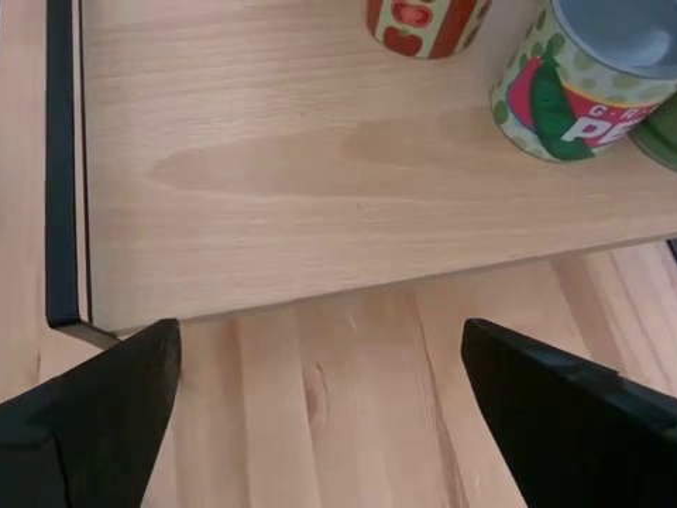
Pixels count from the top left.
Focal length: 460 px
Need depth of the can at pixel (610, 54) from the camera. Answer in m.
Estimated at 0.171 meters.
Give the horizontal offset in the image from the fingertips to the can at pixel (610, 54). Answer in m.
It's 0.111 meters right.
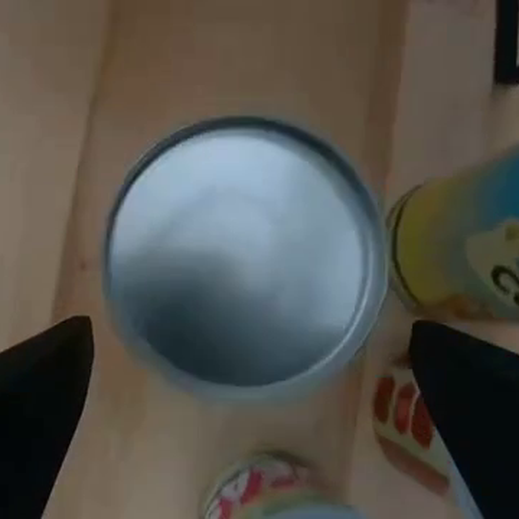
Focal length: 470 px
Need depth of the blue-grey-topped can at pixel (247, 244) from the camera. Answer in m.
Estimated at 0.121 meters.
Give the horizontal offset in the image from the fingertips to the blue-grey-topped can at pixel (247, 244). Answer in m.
It's 0.003 meters left.
